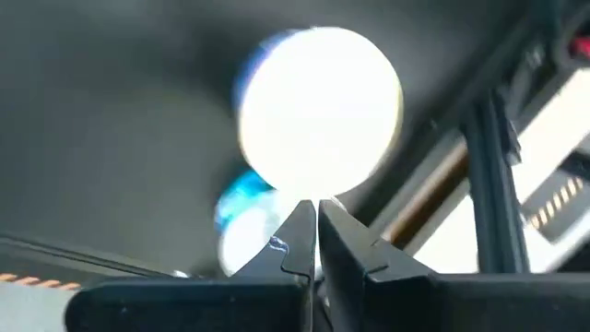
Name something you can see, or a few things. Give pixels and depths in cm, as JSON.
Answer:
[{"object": "blue-sided can", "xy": [241, 199], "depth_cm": 19.2}, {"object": "bright-lidded can", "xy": [317, 110], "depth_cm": 16.4}]

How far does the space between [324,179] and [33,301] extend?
214 mm

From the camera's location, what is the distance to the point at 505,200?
183mm

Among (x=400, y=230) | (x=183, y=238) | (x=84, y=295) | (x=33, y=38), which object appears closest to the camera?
(x=84, y=295)

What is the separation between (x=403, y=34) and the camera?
0.650 feet

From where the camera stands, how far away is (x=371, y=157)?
187mm

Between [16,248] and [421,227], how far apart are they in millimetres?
299

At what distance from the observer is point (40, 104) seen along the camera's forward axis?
0.511ft

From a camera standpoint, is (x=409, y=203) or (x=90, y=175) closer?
(x=90, y=175)

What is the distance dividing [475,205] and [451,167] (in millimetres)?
53

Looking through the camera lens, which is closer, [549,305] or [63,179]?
[549,305]

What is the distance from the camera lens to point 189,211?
0.692ft

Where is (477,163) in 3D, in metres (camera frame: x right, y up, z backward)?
(0.125, 0.002, -0.207)

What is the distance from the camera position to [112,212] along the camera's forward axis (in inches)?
7.64

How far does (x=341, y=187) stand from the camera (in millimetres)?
193

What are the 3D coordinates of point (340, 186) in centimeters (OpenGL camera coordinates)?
(2.8, -1.3, -19.2)

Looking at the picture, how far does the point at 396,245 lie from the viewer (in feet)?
0.90

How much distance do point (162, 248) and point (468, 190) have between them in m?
0.25
